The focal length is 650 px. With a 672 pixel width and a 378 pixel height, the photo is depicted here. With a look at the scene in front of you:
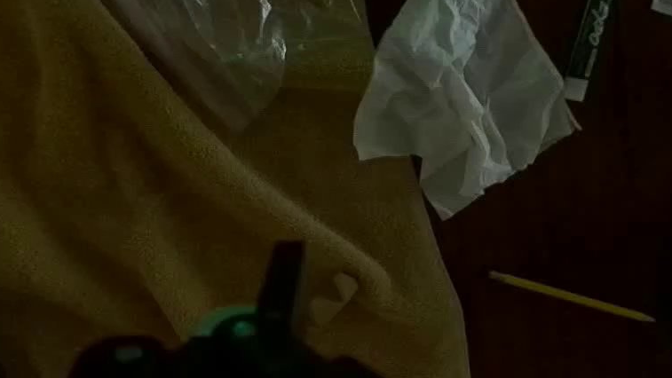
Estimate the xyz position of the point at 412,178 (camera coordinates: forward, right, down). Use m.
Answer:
(0.533, 0.063, -0.008)

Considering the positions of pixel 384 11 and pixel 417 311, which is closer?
pixel 384 11

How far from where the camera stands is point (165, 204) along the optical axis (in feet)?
1.670

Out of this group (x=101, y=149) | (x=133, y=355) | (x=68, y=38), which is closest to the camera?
(x=133, y=355)

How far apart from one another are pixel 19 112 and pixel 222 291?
203 mm

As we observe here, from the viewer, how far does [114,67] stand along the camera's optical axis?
1.499 feet

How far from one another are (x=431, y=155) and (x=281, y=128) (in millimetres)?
123

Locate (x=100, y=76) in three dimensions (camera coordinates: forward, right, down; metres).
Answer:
(0.463, -0.165, -0.079)

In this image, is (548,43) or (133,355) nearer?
(133,355)

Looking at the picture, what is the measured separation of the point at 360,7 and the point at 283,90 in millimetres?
86

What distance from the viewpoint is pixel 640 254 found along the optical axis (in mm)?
571

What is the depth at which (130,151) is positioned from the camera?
0.492 m

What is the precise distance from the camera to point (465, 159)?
1.720ft

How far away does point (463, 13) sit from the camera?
486mm

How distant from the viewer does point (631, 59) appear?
52.3cm

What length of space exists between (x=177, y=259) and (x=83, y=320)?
0.091m

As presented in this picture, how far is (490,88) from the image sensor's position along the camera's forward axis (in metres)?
0.514

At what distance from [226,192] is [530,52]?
10.34 inches

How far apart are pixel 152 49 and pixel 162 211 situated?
12.7 cm

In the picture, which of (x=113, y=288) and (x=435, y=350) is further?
(x=435, y=350)

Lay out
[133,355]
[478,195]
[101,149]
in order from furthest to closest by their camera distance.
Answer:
1. [478,195]
2. [101,149]
3. [133,355]

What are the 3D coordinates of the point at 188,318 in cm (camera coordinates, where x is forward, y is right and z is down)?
(52.7, -11.7, 10.3)

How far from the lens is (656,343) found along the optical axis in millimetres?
597
